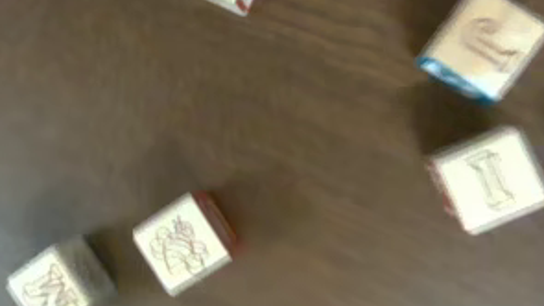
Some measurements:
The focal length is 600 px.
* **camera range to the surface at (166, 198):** 27.1cm.
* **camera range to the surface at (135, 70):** 27.1cm.
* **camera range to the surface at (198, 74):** 26.9cm.
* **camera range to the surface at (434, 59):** 23.0cm.
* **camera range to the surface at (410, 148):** 26.0cm.
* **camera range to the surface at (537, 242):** 25.5cm.
